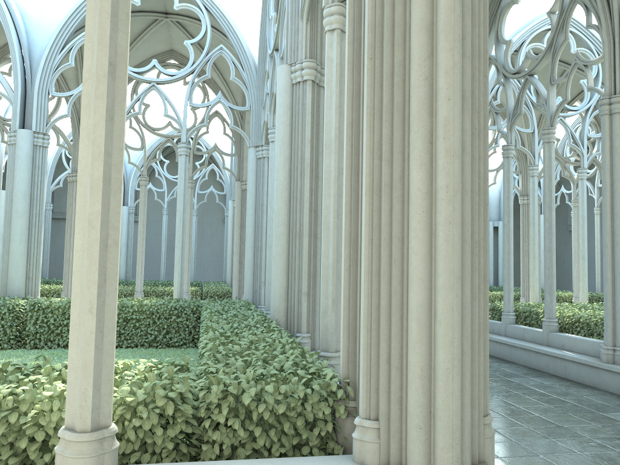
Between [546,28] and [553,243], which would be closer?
[553,243]

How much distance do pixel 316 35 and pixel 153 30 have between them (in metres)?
8.44

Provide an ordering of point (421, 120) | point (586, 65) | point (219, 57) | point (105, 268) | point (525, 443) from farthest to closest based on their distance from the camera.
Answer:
point (219, 57)
point (586, 65)
point (525, 443)
point (421, 120)
point (105, 268)

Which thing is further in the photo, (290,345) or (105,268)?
(290,345)

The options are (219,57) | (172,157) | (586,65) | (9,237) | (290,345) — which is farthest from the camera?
(172,157)

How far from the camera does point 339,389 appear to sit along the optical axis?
10.1 ft

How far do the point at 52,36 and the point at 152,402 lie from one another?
32.1 ft

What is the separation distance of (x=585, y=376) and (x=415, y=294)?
249 inches

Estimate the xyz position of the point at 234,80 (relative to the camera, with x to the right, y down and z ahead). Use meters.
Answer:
(-1.59, -3.17, 11.21)

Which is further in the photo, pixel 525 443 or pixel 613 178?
pixel 613 178

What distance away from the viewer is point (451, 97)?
8.55ft

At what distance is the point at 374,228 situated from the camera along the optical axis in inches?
109

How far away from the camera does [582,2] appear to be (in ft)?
28.2

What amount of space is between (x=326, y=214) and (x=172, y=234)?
77.9ft

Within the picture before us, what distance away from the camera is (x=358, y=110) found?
3.22m

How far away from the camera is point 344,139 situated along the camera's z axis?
326 centimetres

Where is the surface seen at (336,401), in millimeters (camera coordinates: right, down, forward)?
(157, 985, 3126)

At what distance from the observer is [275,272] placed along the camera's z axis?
6481mm

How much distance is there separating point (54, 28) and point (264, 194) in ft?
18.3

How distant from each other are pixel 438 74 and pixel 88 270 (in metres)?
1.91

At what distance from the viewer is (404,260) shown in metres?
2.68

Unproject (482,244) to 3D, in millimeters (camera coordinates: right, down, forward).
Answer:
(911, 65, 2829)

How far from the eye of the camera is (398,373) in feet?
8.74
